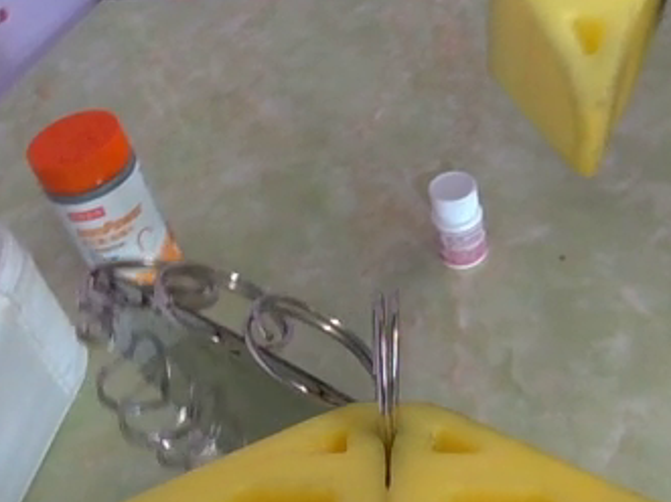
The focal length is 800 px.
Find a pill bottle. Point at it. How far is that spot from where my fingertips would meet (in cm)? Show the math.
Where the fingertips would meet: pixel (388, 395), depth ~ 9.5 cm
Pill bottle: pixel (84, 162), depth ~ 41.0 cm
Forward = object depth - fingertip depth = 41.0 - 9.5 = 31.5 cm
Right of the fingertips ~ -15.3 cm
Down from the fingertips ~ -2.2 cm
Total distance = sqrt(forward**2 + right**2 + down**2) = sqrt(31.5**2 + (-15.3)**2 + (-2.2)**2) = 35.1 cm
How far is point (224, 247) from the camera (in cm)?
49.9
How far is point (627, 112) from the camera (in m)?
0.537
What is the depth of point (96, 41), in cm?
77.3
